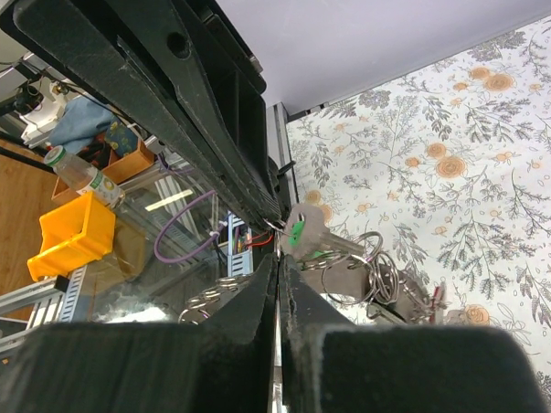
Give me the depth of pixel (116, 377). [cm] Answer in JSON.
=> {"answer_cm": 3.1}
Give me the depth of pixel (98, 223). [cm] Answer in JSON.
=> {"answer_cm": 71.5}
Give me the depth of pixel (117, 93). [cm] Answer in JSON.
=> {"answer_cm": 14.3}
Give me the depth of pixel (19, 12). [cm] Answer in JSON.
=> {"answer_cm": 12.1}
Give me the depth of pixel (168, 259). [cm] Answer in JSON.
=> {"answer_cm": 64.4}
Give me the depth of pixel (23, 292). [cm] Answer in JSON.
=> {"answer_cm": 74.8}
